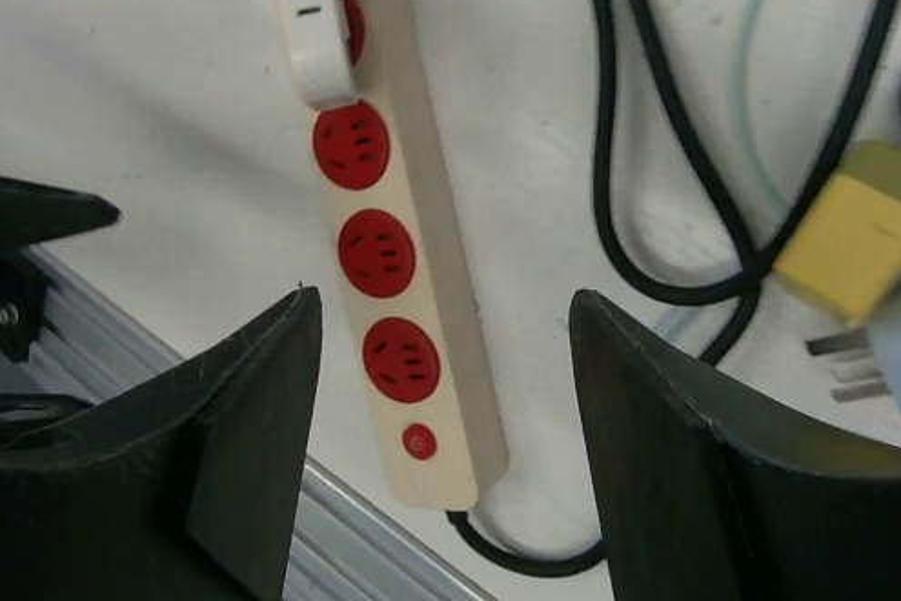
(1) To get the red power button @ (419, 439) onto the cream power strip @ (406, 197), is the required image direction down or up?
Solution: up
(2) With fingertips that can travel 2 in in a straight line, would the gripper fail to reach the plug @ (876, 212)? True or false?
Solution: true
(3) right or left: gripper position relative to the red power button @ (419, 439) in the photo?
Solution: right
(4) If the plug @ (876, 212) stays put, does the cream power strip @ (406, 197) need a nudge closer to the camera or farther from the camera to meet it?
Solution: closer
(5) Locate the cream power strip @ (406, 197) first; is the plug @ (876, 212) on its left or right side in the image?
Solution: right
